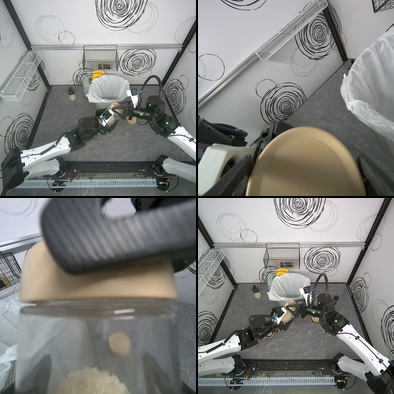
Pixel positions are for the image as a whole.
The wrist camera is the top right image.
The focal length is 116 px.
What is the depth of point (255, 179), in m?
0.080
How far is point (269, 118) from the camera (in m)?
0.778
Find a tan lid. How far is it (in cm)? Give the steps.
Pixel: (304, 163)
Endpoints: (256, 162), (355, 162)
Size in pixels = 355 − 256 = 99 px
Real size ≈ 7.2 cm
Distance from the camera = focal length × real size / size in pixels = 116 × 7.2 / 99 = 8.4 cm
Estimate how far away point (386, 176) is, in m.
0.069
